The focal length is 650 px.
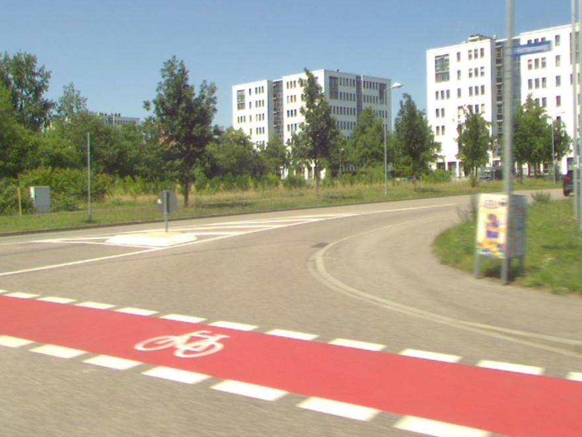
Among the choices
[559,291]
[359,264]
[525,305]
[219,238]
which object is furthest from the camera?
[219,238]

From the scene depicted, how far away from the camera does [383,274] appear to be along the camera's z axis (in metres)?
10.7

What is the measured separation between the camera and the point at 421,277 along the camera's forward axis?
10.4m

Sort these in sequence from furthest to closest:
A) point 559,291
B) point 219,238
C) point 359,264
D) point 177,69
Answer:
point 177,69 > point 219,238 > point 359,264 > point 559,291

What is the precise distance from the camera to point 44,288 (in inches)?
364

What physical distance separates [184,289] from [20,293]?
7.28 ft

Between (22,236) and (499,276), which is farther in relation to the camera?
(22,236)

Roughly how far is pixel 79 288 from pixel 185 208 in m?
20.5

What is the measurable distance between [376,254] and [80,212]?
17109 millimetres

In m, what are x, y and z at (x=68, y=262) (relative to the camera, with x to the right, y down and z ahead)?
(-4.25, 0.80, 12.32)

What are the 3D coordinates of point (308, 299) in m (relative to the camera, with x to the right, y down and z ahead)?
(0.23, 1.01, 8.66)

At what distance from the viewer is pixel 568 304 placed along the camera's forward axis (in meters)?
8.10

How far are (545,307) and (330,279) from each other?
3460 mm

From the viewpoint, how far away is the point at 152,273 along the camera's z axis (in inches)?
427

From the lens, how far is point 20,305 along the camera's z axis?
316 inches

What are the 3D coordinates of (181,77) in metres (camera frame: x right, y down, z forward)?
(-4.98, -6.14, 29.08)

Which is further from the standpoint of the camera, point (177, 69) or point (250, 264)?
point (177, 69)

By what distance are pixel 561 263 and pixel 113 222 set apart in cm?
1646

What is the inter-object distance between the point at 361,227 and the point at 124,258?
885cm

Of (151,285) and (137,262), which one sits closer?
(151,285)

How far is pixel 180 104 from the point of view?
28.8 m

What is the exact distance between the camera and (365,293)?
9.30 m

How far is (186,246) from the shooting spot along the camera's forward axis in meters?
15.0
